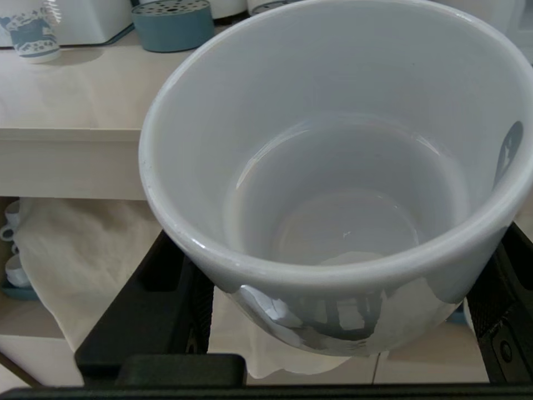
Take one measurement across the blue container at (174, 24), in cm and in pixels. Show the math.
True size: about 11.1 cm
Endpoints: (137, 31), (211, 18)
Size in the image = sqrt((211 - 137)^2 + (31 - 18)^2) = 75 px
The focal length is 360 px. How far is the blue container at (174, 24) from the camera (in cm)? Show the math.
Depth = focal length * true size / size in the image = 360 * 11.1 / 75 = 53.3 cm
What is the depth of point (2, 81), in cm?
47.4
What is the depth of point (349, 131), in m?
0.125
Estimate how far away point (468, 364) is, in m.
0.673
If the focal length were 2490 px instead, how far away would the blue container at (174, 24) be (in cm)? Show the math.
Depth = focal length * true size / size in the image = 2490 * 11.1 / 75 = 368.5 cm
